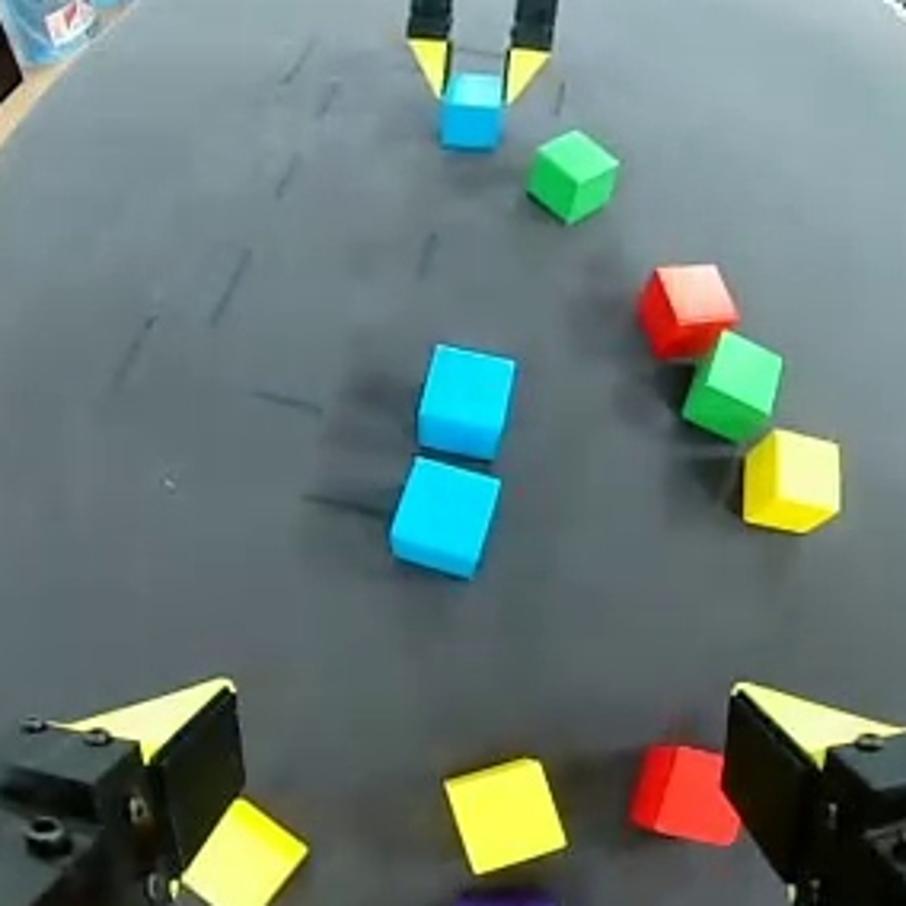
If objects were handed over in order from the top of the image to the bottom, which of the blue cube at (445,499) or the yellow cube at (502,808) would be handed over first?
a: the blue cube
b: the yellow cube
a
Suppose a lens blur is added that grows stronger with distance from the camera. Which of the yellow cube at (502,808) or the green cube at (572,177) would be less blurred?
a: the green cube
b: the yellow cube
b
